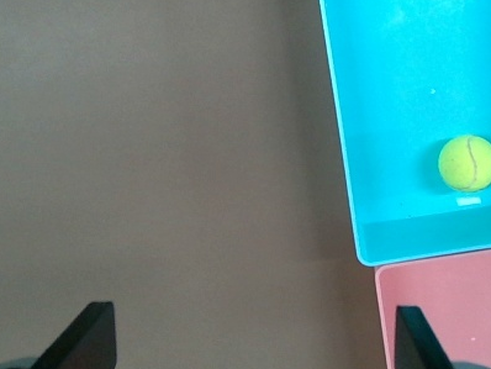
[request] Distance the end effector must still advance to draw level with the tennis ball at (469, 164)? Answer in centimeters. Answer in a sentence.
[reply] Moving straight along its axis, the tool tip reaches the level of the tennis ball at (469, 164) after 35.2 cm.
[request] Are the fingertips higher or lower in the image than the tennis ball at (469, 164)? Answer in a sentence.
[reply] In the image, the fingertips appear lower than the tennis ball at (469, 164).
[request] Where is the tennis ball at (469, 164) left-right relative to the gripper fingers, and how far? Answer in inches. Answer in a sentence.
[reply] The arm's lateral step to align the jaws with the tennis ball at (469, 164) is 8.2 in right.
